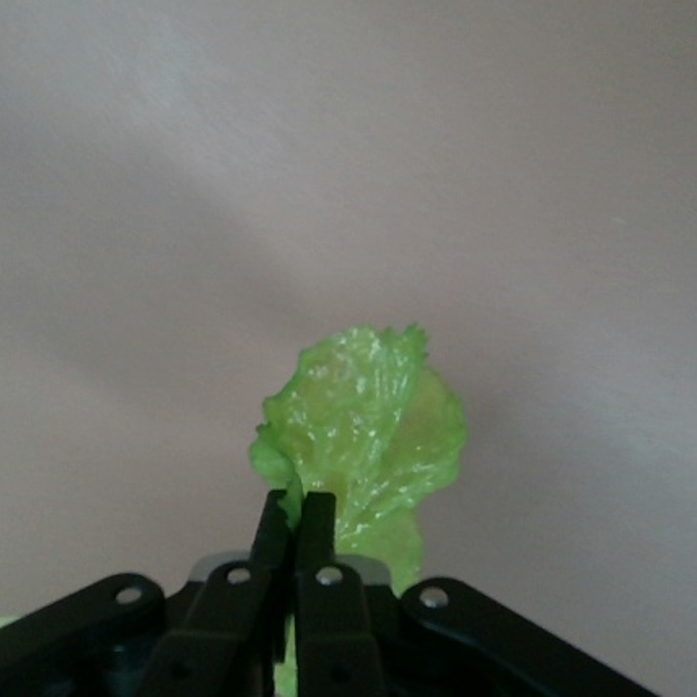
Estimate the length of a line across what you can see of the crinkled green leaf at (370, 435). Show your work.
Real size ≈ 5.5 cm
Edges: (290, 381), (447, 486)
Size in pixels = √((447 − 290)² + (486 − 381)²) = 189 px
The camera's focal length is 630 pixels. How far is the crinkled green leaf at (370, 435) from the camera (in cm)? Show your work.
Depth = focal length × real size ÷ size in pixels = 630 × 5.5 ÷ 189 = 18.3 cm
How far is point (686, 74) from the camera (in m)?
0.337
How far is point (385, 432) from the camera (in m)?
0.175
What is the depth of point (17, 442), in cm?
36.2
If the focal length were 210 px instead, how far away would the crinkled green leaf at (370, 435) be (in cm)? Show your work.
Depth = focal length × real size ÷ size in pixels = 210 × 5.5 ÷ 189 = 6.1 cm
